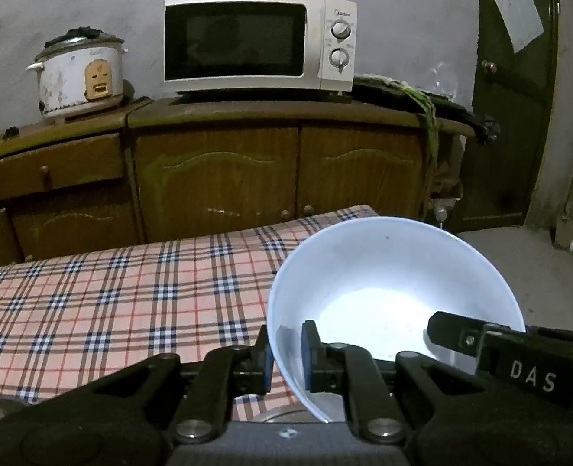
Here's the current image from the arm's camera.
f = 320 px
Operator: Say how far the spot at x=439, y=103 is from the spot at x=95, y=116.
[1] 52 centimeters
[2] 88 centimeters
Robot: [2]
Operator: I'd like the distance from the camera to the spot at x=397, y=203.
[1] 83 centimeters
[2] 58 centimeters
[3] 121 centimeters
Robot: [1]
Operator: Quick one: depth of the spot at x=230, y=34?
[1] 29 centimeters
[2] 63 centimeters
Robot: [2]
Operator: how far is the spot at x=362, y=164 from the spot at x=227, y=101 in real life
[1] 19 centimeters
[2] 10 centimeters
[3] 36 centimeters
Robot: [3]
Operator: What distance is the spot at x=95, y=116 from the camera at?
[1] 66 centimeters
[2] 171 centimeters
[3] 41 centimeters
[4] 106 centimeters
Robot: [1]
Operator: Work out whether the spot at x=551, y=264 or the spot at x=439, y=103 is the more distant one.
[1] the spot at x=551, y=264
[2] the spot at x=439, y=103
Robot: [1]
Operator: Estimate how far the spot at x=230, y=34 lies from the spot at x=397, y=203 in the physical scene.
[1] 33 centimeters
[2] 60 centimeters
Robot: [2]
